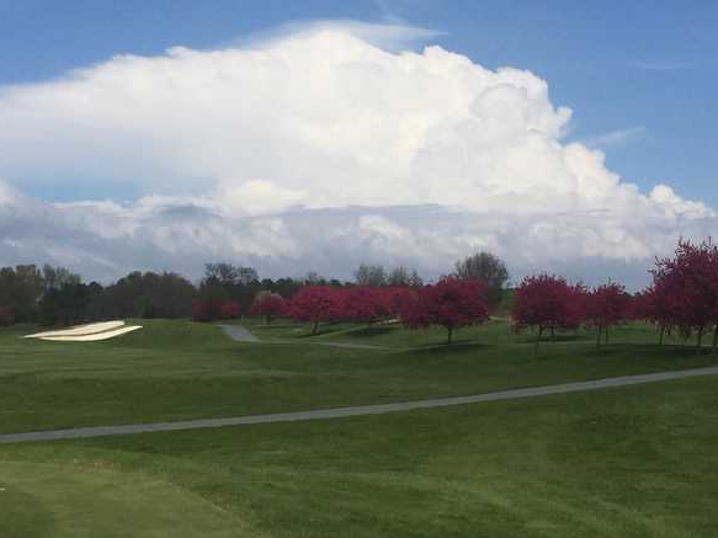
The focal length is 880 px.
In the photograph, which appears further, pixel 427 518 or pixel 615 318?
pixel 615 318

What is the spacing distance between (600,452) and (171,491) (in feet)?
49.1

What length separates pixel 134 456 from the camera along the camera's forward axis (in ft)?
68.5

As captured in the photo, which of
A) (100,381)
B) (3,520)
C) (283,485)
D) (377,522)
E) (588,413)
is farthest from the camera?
(100,381)

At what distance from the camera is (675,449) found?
83.1ft

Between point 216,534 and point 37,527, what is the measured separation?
7.56 feet

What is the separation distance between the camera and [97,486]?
14.7 metres

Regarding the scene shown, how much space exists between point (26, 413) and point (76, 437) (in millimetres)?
8001

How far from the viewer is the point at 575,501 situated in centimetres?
1846

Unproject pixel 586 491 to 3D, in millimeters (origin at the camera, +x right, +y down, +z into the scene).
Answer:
(5260, 5147, 20235)

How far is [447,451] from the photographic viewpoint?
84.3ft

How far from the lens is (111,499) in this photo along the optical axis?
13.6 meters

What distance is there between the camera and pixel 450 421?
30043 millimetres

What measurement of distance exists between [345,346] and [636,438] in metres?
52.6

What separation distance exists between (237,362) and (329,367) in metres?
8.98

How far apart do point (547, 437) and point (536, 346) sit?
1286 inches

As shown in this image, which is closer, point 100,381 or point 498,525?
point 498,525

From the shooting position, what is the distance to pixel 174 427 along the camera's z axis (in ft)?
97.6

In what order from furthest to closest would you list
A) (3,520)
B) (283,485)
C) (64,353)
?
1. (64,353)
2. (283,485)
3. (3,520)

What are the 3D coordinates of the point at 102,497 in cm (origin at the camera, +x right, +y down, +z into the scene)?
(-398, 356, 1370)

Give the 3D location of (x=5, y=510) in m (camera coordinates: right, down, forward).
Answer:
(-4.93, 3.37, 12.33)

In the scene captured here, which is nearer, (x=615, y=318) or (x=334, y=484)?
(x=334, y=484)

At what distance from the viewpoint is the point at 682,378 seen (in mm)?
34817
